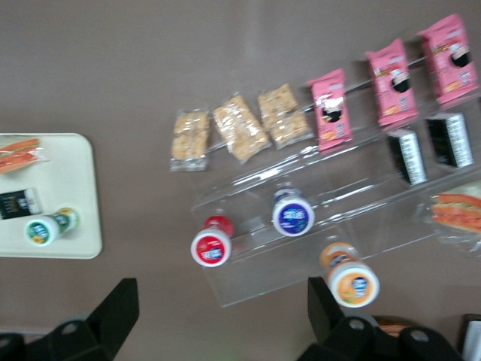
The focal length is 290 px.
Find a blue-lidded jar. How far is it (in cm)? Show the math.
Pixel: (293, 213)
Edge pixels: (273, 211), (313, 211)
Apparent span = 313 − 273 = 40 px
Physical span ≈ 5.5 cm
Depth = focal length × physical span / apparent span = 290 × 5.5 / 40 = 39.9 cm
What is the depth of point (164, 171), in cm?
57.6
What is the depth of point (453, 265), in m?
0.572
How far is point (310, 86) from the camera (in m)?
0.524
